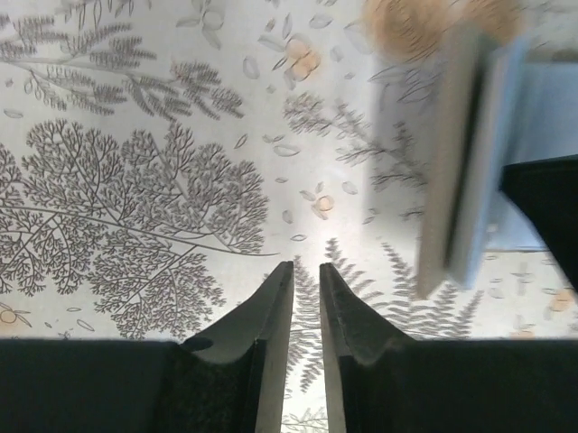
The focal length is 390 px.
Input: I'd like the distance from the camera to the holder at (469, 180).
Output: Estimated at 0.141 m.
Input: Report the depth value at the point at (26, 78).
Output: About 0.162 m from the camera.
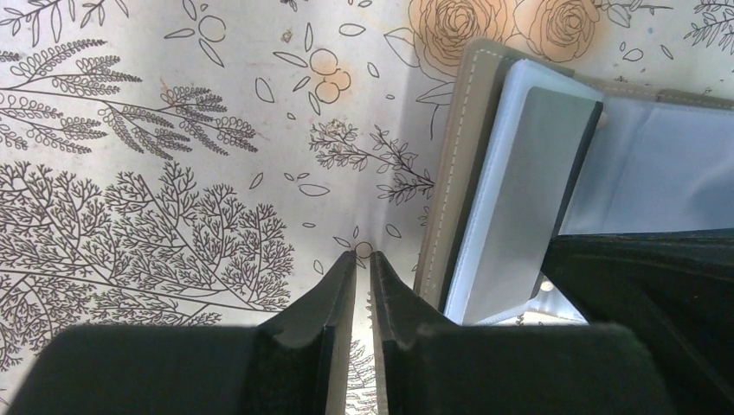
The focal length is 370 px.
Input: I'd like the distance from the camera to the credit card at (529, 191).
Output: Estimated at 0.126 m.
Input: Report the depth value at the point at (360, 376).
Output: About 0.170 m from the camera.
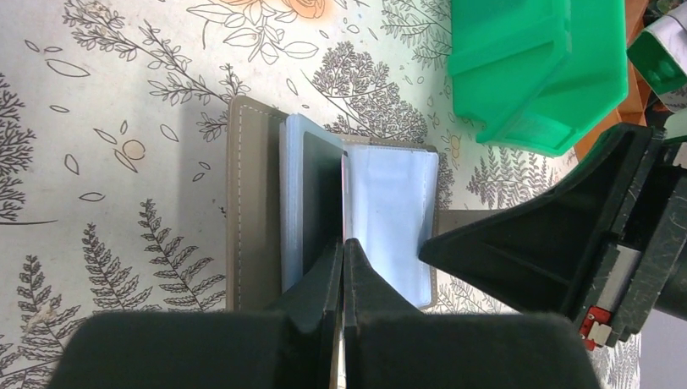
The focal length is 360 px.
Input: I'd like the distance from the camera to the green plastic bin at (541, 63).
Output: Estimated at 0.205 m.
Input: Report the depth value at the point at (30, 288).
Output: About 0.114 m from the camera.
